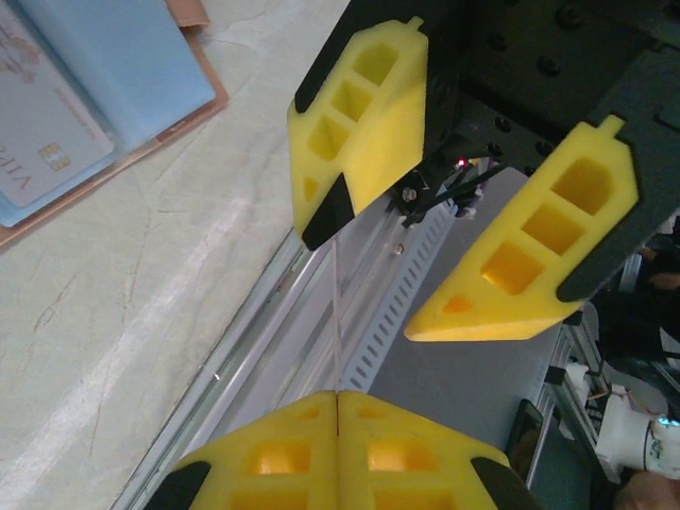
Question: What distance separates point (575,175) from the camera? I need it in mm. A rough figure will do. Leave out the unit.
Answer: 92

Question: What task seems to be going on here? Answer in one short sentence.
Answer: A robot with yellow gripper fingers seems to be working near a card in an open holder, perhaps to handle one of them.

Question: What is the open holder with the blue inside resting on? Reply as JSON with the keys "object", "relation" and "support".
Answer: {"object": "open holder with blue inside", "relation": "on", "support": "pale marbled surface"}

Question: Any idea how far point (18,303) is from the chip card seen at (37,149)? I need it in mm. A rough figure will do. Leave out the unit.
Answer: 75

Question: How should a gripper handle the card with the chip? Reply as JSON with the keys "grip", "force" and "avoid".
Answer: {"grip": "hold it by its edges", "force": "gentle", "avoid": "bending the card or scratching the chip"}

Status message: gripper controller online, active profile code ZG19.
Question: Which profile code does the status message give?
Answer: ZG19

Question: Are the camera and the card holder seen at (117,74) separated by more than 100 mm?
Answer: yes

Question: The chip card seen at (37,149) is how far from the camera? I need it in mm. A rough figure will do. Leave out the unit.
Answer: 195

